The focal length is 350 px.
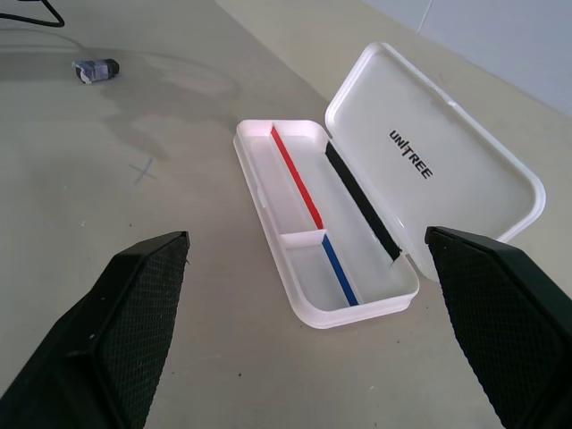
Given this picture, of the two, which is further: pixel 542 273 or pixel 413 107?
pixel 413 107

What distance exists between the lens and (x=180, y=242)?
0.318 ft

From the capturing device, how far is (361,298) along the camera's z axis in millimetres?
244

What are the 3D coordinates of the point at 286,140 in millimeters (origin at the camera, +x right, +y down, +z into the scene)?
(5, -73, 354)

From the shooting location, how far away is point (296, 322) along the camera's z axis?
0.726ft

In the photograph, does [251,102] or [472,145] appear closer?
[472,145]

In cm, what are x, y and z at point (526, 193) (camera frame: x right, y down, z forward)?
(13.1, -1.1, 18.6)

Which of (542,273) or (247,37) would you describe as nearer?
(542,273)

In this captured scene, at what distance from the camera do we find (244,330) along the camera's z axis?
208 millimetres

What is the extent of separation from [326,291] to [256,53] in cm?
38.6

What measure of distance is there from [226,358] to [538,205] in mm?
185

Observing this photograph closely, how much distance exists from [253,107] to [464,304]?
1.138 ft

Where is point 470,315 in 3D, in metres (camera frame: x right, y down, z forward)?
(0.043, 0.023, 0.080)

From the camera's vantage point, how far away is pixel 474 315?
7.9 centimetres

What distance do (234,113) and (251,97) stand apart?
1.70 inches

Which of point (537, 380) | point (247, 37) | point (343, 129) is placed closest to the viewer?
point (537, 380)

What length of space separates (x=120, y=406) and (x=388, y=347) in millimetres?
193

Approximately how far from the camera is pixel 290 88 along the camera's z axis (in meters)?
0.45

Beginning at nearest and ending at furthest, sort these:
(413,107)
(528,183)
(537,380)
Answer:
(537,380), (528,183), (413,107)

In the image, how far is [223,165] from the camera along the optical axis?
0.31 m

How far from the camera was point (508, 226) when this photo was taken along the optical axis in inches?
7.58

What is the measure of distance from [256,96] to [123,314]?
1.245 feet

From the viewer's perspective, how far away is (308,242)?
26.5 cm
